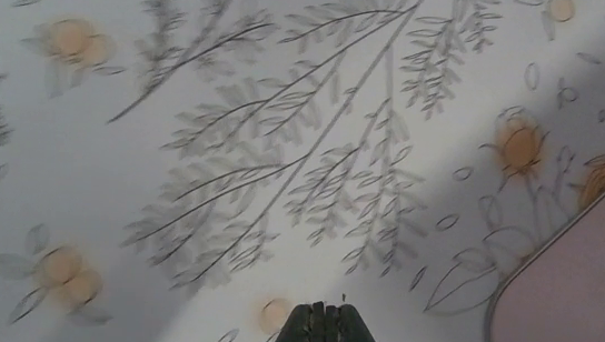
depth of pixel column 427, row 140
Its depth is about 14.3cm.
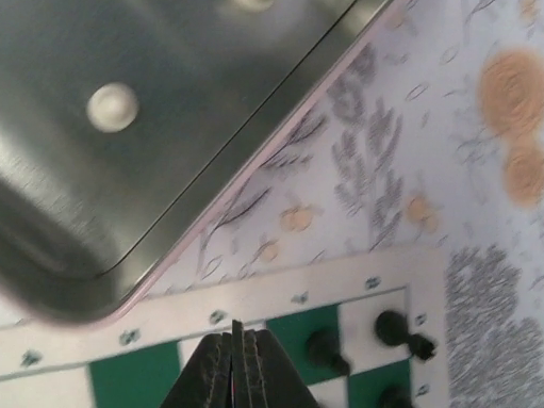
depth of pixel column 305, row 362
Its depth is about 21.1cm.
